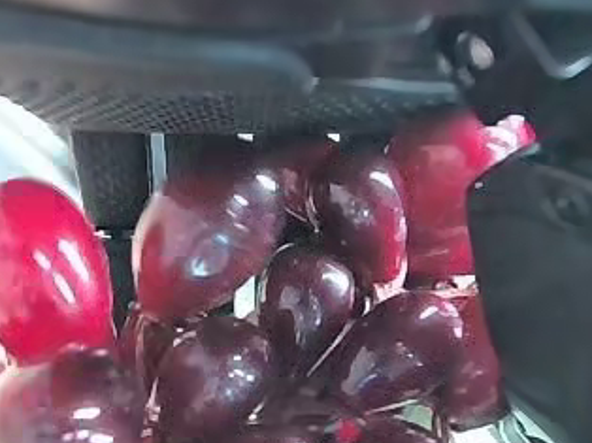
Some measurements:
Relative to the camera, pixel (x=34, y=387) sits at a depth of 49 millimetres.
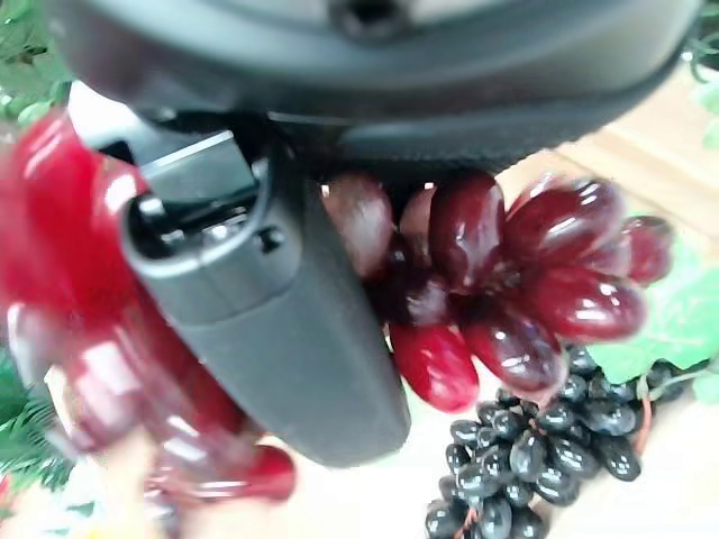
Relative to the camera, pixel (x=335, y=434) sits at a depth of 85 millimetres.
